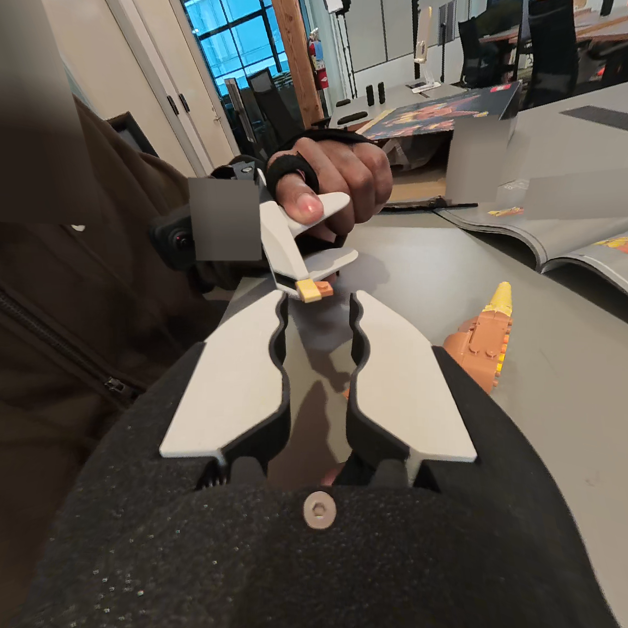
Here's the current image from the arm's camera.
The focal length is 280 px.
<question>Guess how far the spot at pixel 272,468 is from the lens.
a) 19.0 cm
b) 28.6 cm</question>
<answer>a) 19.0 cm</answer>
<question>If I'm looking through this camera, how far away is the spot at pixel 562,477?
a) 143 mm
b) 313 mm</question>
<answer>a) 143 mm</answer>
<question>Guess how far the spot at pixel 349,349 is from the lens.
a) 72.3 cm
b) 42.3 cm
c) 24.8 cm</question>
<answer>c) 24.8 cm</answer>
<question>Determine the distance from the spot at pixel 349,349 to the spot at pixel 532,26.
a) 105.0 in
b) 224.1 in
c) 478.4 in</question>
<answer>a) 105.0 in</answer>
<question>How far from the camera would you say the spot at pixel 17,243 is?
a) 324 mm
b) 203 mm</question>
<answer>b) 203 mm</answer>
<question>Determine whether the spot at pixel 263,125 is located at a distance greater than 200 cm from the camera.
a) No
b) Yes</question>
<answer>b) Yes</answer>
